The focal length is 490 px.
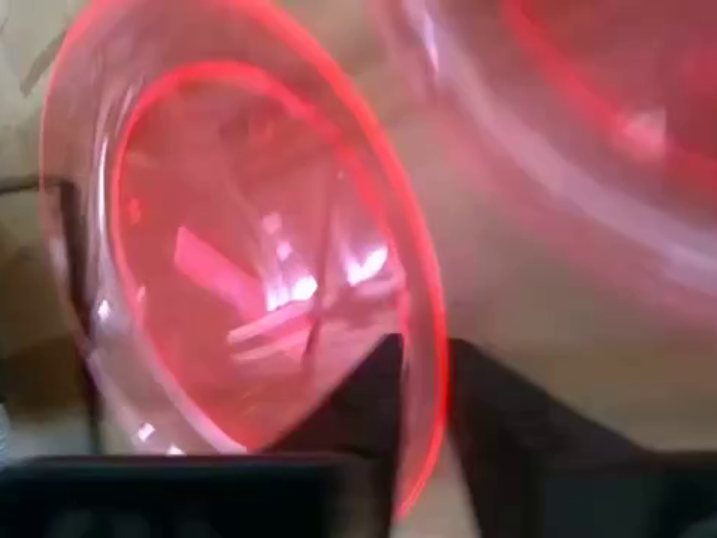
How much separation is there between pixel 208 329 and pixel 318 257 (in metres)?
0.045

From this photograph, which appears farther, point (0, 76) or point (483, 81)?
point (0, 76)

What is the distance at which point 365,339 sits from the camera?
0.348 ft

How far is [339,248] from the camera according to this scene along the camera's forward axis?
10.4 cm

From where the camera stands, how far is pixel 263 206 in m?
0.114

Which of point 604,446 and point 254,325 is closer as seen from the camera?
point 604,446

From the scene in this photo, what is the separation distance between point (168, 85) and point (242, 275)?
1.97 inches

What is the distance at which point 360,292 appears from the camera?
104 mm

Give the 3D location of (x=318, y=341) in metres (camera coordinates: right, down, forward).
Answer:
(-0.009, 0.017, 0.113)

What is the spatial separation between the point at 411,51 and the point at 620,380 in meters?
0.065

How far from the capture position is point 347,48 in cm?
9.0

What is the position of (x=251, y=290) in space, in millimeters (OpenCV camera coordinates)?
(-26, 5, 122)

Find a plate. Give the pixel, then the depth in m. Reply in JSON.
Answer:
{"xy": [259, 284], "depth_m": 0.120}

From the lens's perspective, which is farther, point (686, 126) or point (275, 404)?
point (275, 404)

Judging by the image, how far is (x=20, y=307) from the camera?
18.2 cm

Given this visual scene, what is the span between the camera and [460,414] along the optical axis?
91 millimetres

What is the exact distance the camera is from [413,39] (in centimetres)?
8.2

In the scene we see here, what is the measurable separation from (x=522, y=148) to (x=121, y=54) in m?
0.105
